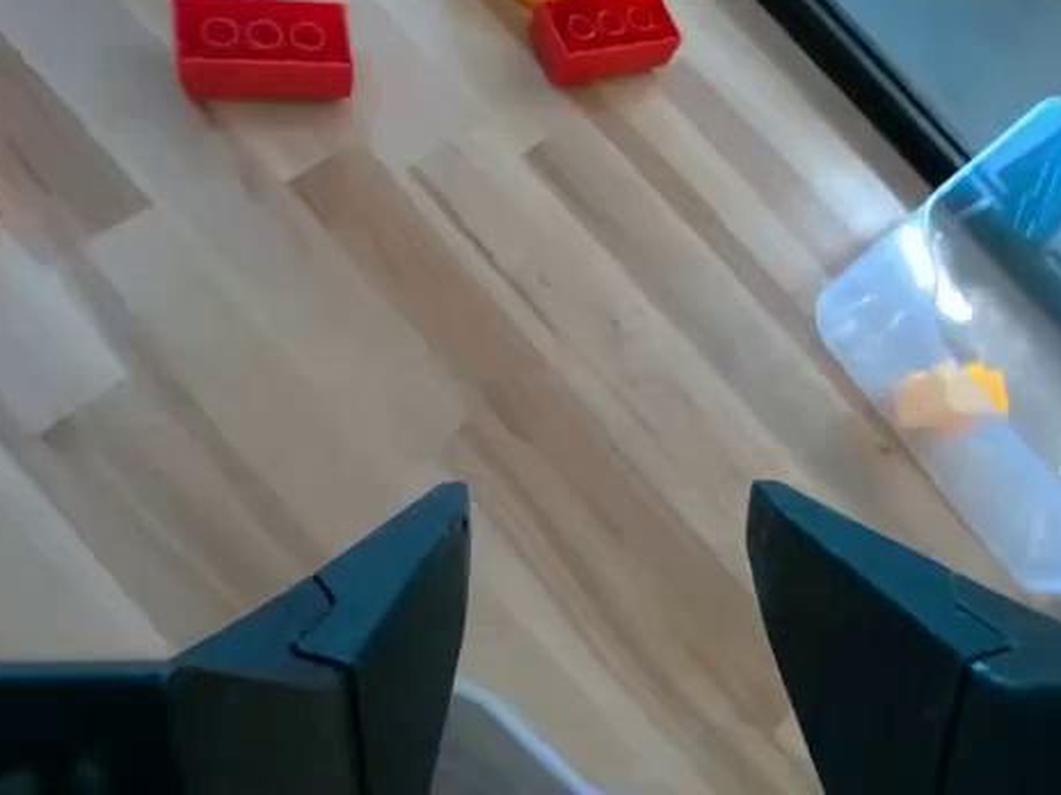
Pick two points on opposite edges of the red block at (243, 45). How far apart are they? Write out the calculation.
Actual span: about 6.4 cm
Edges: (177, 45), (348, 45)
Span in pixels = 348 - 177 = 171 px
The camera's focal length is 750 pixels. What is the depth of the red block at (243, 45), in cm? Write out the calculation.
Depth = focal length * actual span / span in pixels = 750 * 6.4 / 171 = 28.1 cm
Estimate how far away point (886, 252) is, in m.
0.38
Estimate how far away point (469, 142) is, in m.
0.33
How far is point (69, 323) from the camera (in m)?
0.26
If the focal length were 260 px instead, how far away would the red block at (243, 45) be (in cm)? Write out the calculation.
Depth = focal length * actual span / span in pixels = 260 * 6.4 / 171 = 9.7 cm
